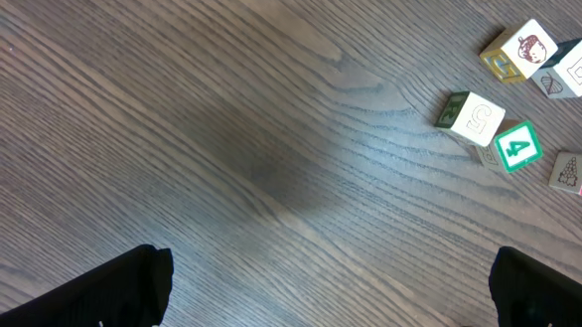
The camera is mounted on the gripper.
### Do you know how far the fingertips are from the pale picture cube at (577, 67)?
Around 24 centimetres to the pale picture cube at (577, 67).

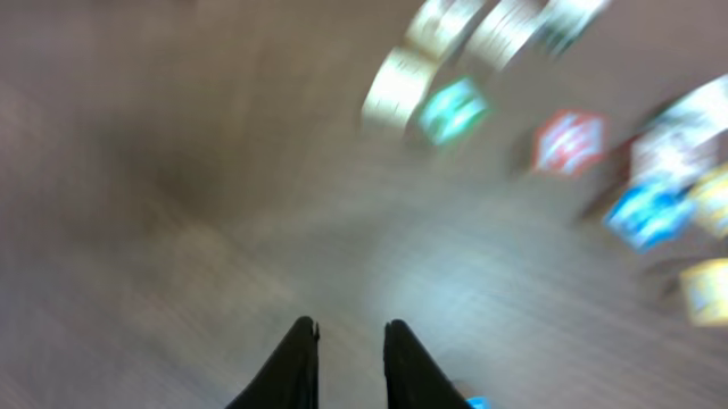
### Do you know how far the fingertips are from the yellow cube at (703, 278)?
Around 22 centimetres to the yellow cube at (703, 278).

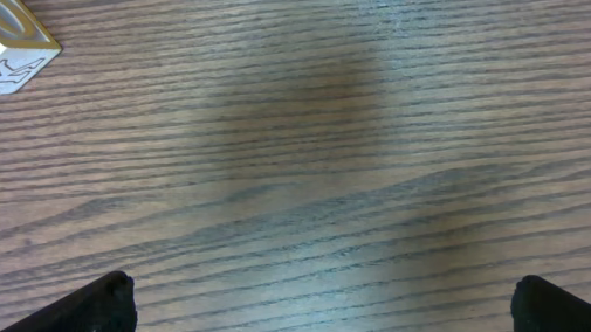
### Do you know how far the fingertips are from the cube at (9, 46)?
Around 14 centimetres to the cube at (9, 46).

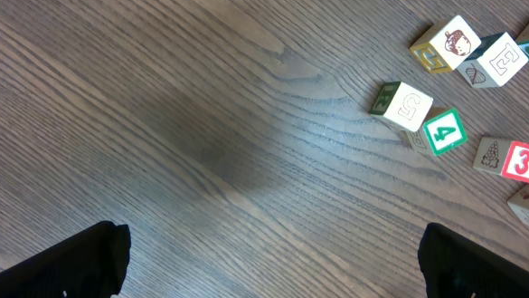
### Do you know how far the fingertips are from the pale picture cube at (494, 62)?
Around 24 centimetres to the pale picture cube at (494, 62).

